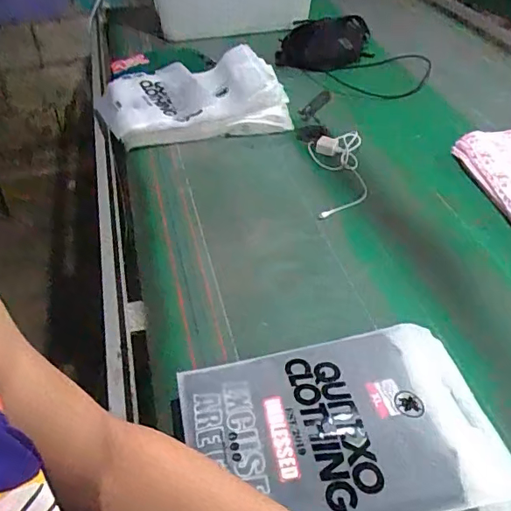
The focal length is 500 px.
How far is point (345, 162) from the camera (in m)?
1.039
